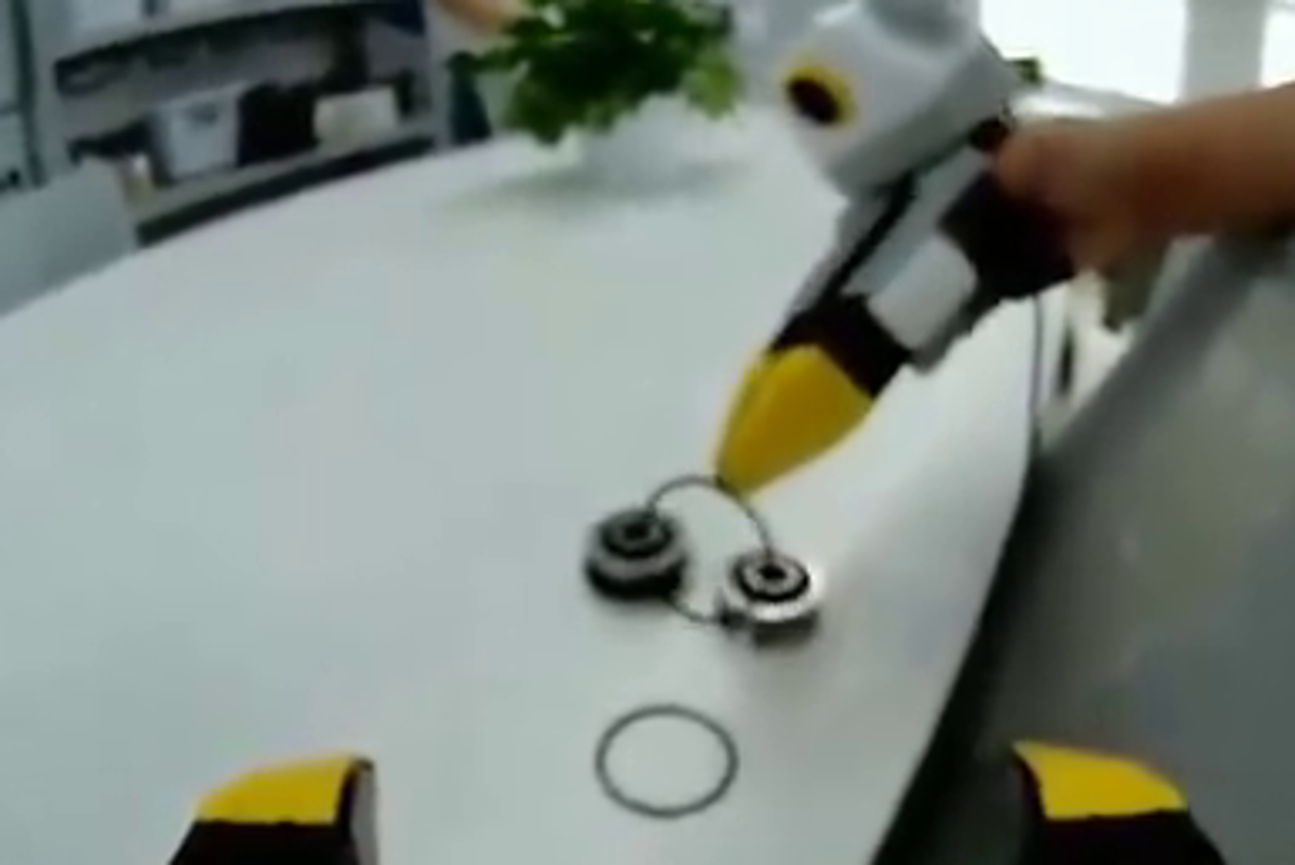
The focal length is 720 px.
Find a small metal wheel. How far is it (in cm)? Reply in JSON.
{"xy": [637, 546], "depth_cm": 27.8}
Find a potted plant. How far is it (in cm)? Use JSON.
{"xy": [586, 58], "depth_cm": 81.0}
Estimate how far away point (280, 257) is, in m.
0.743
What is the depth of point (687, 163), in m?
1.108
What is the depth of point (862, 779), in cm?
20.5
